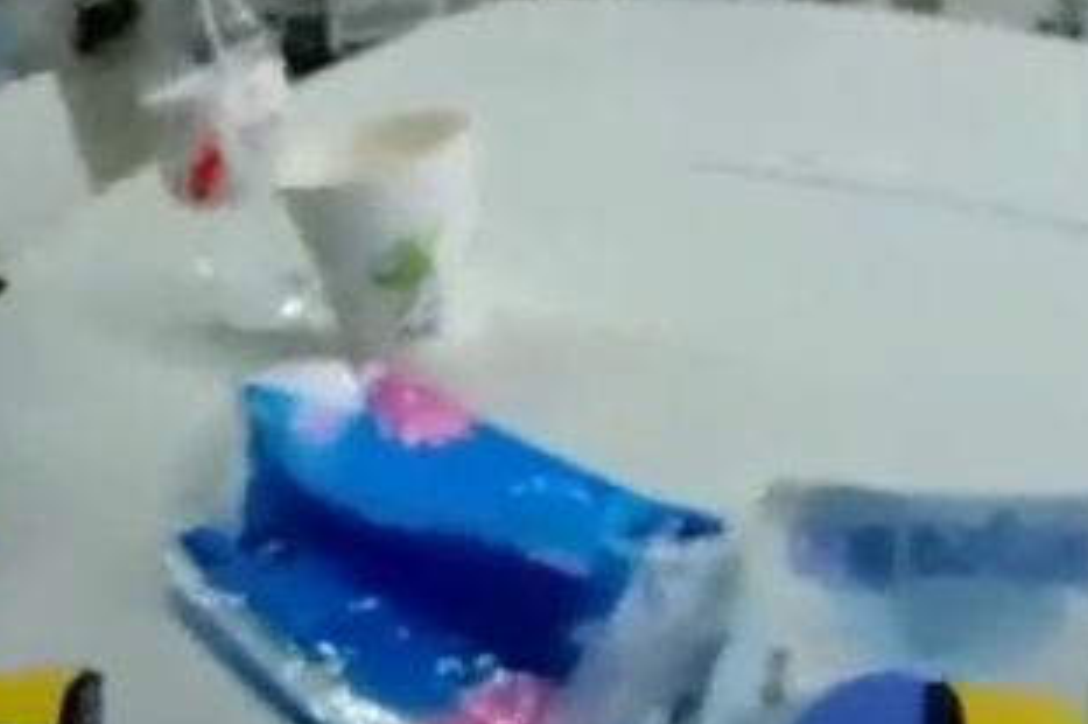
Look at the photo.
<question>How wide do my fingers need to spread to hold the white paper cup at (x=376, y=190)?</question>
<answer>roughly 59 mm</answer>
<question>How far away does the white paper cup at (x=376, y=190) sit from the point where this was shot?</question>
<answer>roughly 232 mm</answer>
